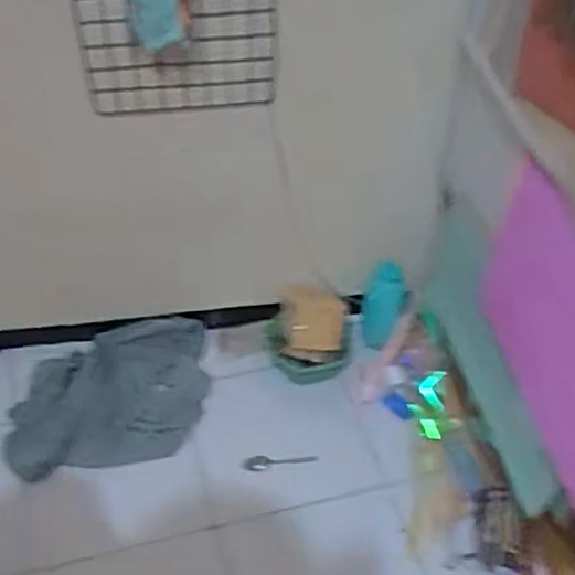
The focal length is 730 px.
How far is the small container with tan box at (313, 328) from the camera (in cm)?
179.5
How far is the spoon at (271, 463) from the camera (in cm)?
170.6
